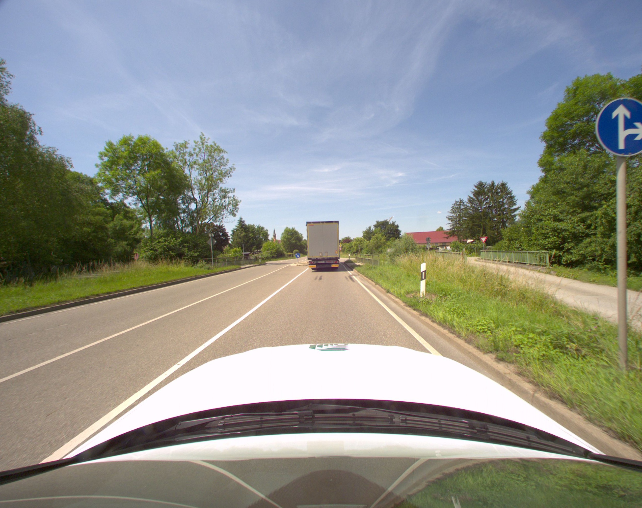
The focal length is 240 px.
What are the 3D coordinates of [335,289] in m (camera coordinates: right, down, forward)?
(0.41, 1.51, 9.93)

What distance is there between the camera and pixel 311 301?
24.7 feet

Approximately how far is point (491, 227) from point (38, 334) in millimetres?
93000

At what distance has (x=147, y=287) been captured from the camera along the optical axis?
11089 millimetres

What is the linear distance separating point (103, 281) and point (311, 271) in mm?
12277

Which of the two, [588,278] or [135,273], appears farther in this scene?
[135,273]

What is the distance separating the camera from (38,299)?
24.6ft

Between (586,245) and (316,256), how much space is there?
16069mm

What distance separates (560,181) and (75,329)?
26577 mm

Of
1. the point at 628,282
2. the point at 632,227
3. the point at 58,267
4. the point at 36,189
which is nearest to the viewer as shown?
the point at 628,282

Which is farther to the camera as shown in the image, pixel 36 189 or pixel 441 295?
pixel 36 189

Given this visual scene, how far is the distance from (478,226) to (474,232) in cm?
225

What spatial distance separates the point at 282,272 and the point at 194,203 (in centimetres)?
1961

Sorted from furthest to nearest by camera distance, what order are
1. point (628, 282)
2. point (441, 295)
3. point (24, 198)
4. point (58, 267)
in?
point (58, 267) → point (24, 198) → point (628, 282) → point (441, 295)

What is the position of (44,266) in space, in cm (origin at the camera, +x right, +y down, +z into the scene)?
(-2378, 114, 2035)

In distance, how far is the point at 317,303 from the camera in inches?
286

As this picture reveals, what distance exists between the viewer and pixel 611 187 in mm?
13229

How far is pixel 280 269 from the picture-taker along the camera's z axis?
22.5 m

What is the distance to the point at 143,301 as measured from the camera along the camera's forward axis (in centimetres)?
845

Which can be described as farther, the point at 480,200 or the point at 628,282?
the point at 480,200

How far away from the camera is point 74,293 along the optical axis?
8.55 meters

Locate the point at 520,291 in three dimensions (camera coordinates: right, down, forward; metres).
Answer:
(4.68, 0.92, 5.75)

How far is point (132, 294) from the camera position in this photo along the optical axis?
397 inches
